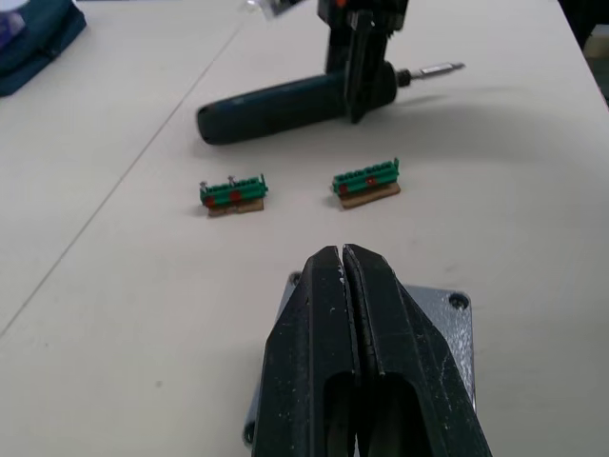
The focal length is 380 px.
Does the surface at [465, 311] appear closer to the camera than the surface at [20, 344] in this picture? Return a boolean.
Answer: true
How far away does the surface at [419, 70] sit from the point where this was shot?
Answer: From where the picture was taken, the surface at [419, 70] is about 364 mm away.
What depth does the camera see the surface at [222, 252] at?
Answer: Looking through the camera, the surface at [222, 252] is about 254 mm away.
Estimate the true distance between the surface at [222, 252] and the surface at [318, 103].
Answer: distance from the surface at [222, 252] to the surface at [318, 103] is roughly 155 mm
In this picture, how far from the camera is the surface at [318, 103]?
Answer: Looking through the camera, the surface at [318, 103] is about 320 mm away.
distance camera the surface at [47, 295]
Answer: The surface at [47, 295] is at a depth of 248 mm.
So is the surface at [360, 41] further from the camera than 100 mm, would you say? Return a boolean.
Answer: true
